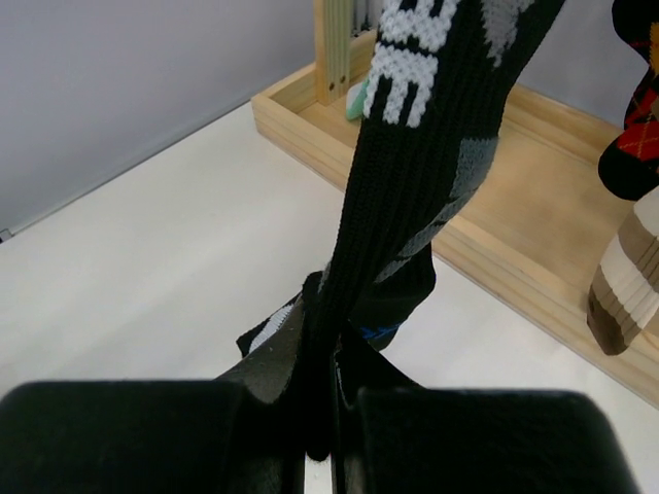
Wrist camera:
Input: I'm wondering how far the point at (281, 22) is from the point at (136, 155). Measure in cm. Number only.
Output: 30.1
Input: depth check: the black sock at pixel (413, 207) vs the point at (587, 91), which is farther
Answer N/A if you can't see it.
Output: point at (587, 91)
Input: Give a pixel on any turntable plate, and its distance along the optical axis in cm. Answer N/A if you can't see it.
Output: N/A
